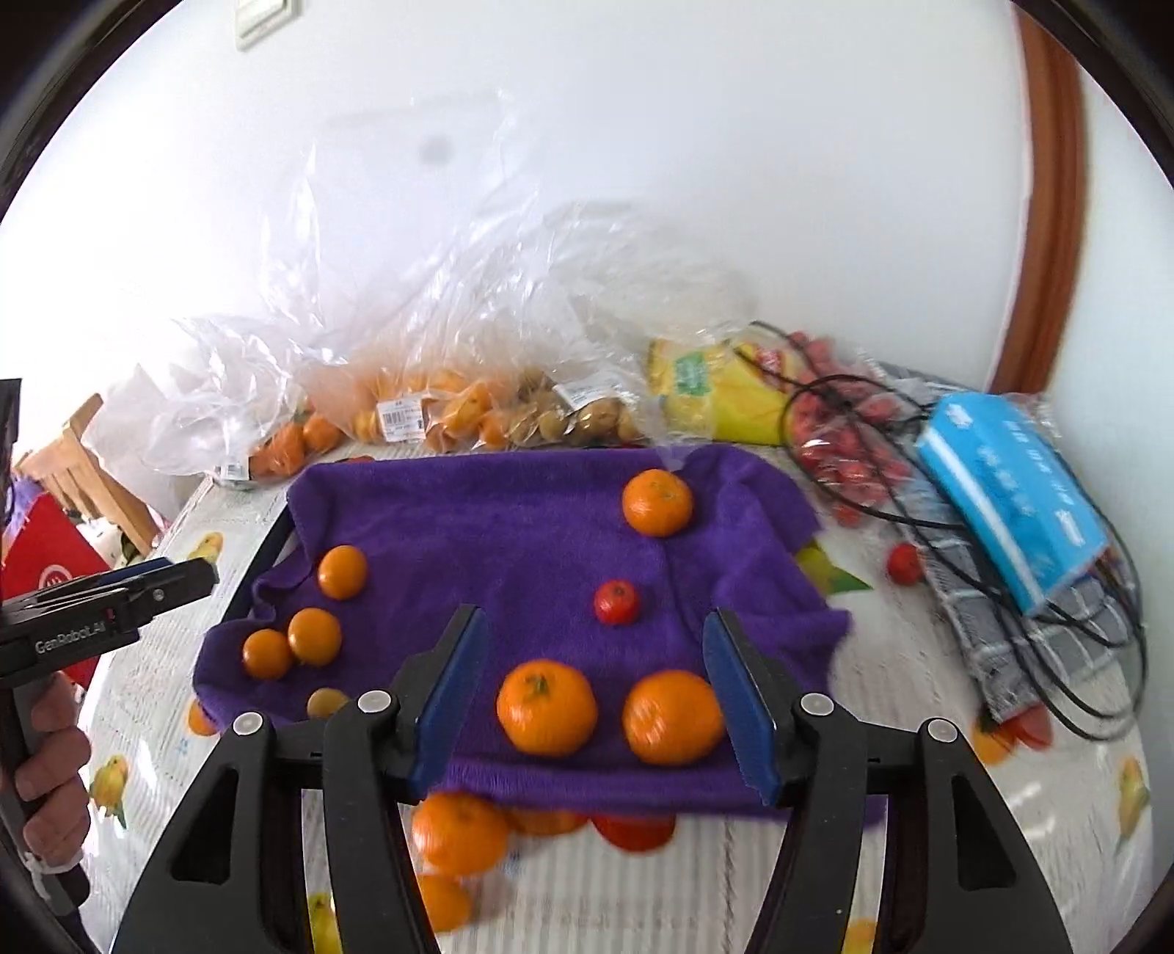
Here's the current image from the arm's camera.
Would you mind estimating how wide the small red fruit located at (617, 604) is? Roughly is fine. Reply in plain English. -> Around 23 mm across.
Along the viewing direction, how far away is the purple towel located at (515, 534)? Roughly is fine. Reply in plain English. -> Approximately 288 mm.
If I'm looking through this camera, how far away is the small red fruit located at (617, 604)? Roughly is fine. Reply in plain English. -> 228 mm from the camera.
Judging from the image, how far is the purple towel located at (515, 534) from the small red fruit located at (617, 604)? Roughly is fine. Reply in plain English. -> About 93 mm.
